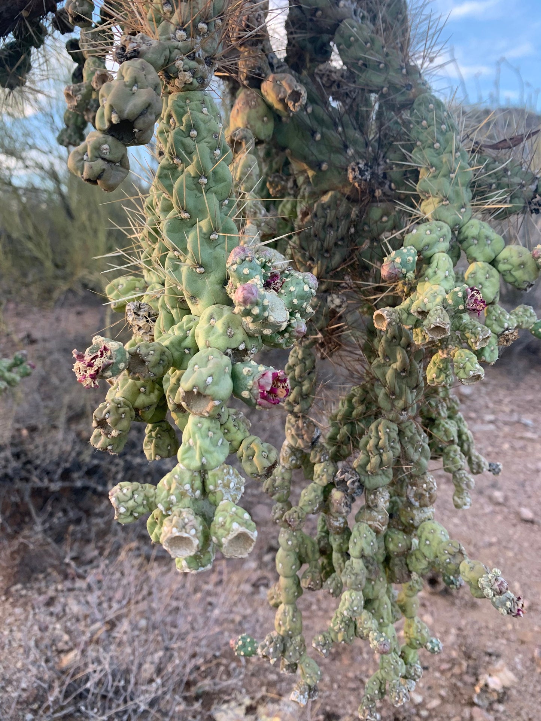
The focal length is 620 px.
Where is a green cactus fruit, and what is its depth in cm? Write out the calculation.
Location: (130, 103)
Edges: (121, 142), (140, 58)
Size in pixels = sqrt((140 - 121)^2 + (142 - 58)^2) = 86 px
Physical size: about 4.1 cm
Distance from the camera = focal length * physical size / size in pixels = 620 * 4.1 / 86 = 29.6 cm
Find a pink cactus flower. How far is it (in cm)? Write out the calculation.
Location: (91, 365)
Edges: (78, 381), (108, 347)
Size in pixels = sqrt((108 - 78)^2 + (381 - 347)^2) = 45 px
Physical size: about 2.2 cm
Distance from the camera = focal length * physical size / size in pixels = 620 * 2.2 / 45 = 30.3 cm
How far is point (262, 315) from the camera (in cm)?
30.1
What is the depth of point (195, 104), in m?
0.349
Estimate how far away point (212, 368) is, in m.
0.299
